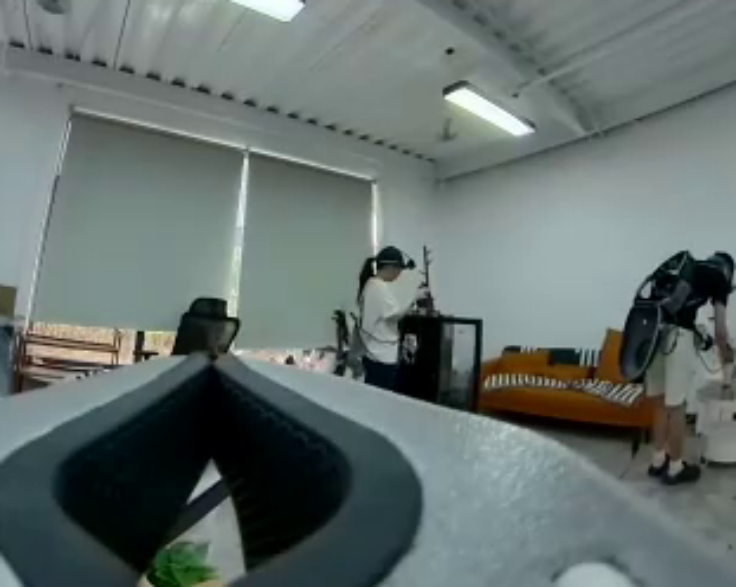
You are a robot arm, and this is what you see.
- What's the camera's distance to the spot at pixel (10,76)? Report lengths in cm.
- 143.9 cm.
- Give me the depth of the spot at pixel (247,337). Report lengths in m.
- 3.224 m.
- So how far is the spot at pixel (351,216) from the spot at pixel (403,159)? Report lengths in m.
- 0.999 m.
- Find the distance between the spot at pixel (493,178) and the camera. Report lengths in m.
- 4.327 m.
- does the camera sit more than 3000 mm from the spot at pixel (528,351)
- Yes.
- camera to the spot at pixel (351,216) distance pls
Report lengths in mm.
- 4043 mm.
